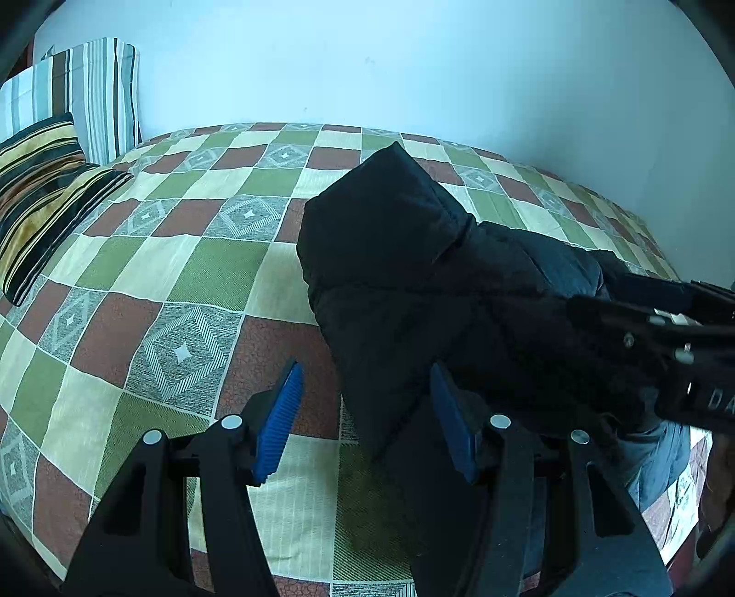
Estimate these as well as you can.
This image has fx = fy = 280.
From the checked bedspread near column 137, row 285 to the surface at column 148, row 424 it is 0.179 metres.
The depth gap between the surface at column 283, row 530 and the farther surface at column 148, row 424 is 0.027 metres.
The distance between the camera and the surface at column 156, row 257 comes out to 0.288 metres.
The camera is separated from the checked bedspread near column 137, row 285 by 0.254 metres.
